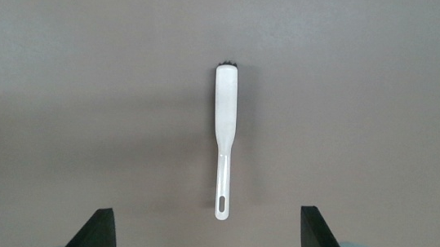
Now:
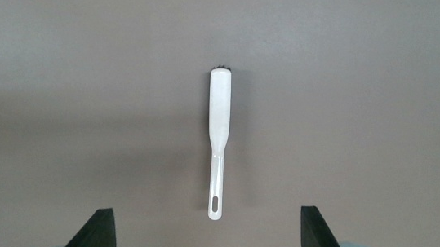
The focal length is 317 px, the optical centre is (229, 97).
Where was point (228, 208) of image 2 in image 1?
[235, 207]
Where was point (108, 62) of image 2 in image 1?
[111, 58]
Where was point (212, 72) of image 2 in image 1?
[218, 68]
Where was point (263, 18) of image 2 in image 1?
[270, 11]
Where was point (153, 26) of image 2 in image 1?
[156, 21]
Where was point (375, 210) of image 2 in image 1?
[386, 209]
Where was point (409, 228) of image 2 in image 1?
[421, 227]
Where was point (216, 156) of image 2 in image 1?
[223, 155]
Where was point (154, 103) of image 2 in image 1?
[159, 101]
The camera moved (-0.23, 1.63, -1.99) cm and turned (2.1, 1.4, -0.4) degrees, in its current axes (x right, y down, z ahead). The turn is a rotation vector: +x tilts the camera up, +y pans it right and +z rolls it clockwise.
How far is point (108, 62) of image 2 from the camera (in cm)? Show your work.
Match in image 1: (111, 58)
Lens distortion: small
Without the rotation = (111, 58) rotated by (-2.1, -1.4, 0.4) degrees = (103, 69)
Shift in y = 69 − 62 = 7 px, too small to triangulate
Depth by eye ≈ 62.6 cm
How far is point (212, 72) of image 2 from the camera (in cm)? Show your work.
Match in image 1: (218, 68)
Lens distortion: small
Without the rotation = (218, 68) rotated by (-2.1, -1.4, 0.4) degrees = (210, 80)
Shift in y = 80 − 72 = 8 px, too small to triangulate
Depth by eye ≈ 58.8 cm
